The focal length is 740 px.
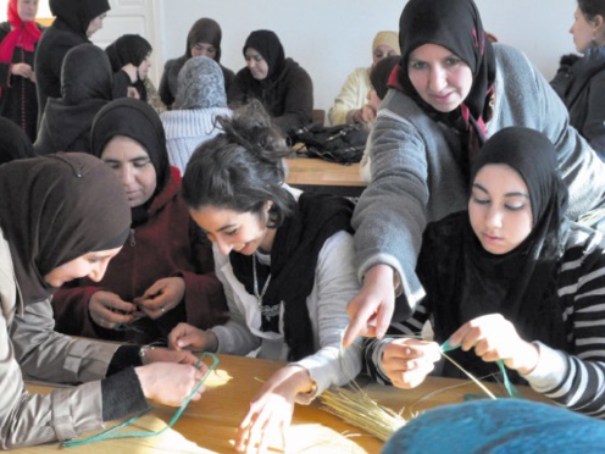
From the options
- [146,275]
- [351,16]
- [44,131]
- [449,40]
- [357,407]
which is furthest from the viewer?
[351,16]

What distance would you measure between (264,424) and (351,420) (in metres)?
0.19

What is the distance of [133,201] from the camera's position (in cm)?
244

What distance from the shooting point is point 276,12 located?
278 inches

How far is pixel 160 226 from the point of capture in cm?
247

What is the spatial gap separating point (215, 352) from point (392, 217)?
646mm

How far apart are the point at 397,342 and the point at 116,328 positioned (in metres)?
1.05

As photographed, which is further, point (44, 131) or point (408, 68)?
point (44, 131)

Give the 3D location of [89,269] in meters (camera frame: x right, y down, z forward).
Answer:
(-0.49, 0.10, 1.70)

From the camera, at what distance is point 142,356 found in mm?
1884

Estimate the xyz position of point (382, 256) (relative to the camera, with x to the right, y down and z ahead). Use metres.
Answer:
(0.18, 0.07, 1.67)

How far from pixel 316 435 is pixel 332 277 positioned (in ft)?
1.57

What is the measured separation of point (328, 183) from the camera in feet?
12.3

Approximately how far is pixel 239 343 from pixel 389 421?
69 cm

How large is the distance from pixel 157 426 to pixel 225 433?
0.50 feet

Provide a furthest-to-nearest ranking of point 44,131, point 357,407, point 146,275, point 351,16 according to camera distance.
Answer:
1. point 351,16
2. point 44,131
3. point 146,275
4. point 357,407

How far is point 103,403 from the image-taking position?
1.60 meters

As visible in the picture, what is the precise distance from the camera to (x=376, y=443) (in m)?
1.51

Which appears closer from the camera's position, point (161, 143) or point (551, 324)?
point (551, 324)

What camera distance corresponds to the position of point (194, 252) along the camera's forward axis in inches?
98.6

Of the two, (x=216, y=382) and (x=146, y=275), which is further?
(x=146, y=275)

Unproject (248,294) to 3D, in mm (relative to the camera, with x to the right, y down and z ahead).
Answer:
(-152, 190, 2077)

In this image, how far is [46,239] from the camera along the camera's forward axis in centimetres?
161
